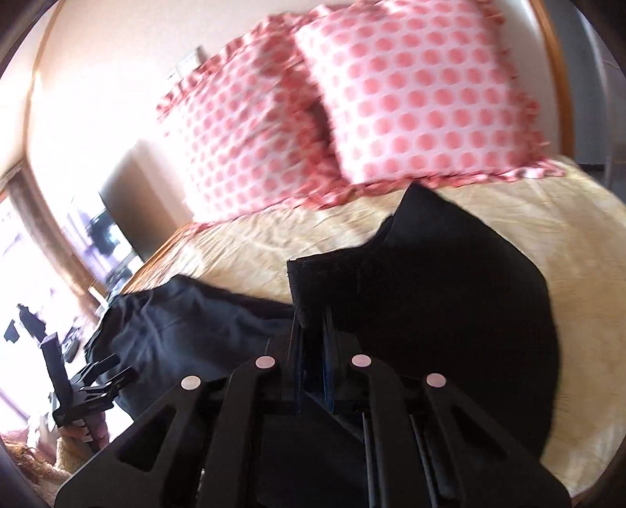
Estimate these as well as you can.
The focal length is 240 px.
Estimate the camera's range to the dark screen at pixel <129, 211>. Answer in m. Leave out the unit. 0.911
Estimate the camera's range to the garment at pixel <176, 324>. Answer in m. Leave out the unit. 0.300
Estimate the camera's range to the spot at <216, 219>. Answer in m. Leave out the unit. 0.611
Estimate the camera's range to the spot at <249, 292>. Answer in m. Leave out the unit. 0.329
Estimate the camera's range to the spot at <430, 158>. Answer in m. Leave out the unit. 0.332
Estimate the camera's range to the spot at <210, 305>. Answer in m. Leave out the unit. 0.313
